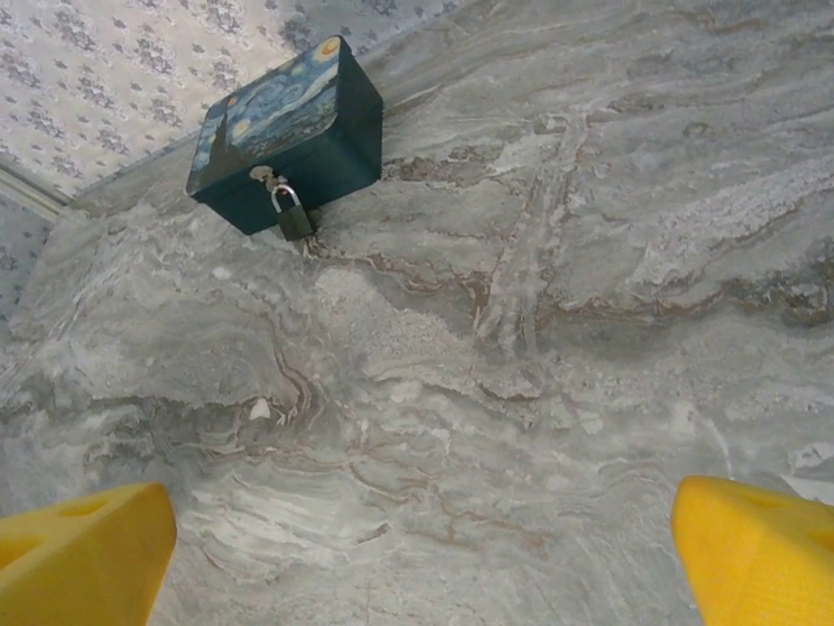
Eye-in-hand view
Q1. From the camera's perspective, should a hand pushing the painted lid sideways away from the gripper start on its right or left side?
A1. right

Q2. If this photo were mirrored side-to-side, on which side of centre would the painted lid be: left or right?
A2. right

